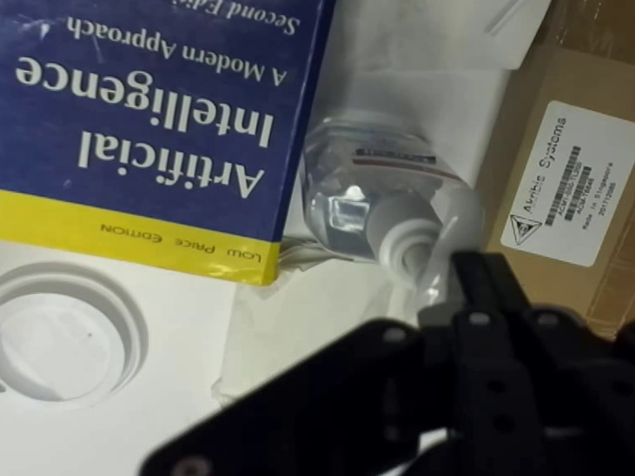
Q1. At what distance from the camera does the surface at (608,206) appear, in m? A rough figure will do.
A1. Maybe 0.30 m.

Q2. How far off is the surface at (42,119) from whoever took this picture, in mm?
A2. Roughly 275 mm from the viewpoint.

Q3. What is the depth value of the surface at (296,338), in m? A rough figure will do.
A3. Roughly 0.36 m from the viewpoint.

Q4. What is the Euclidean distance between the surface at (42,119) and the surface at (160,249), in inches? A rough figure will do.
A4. Best guess: 3 in.

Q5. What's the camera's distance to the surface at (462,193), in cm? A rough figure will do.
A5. Roughly 20 cm.

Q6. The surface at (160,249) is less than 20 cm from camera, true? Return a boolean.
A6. False

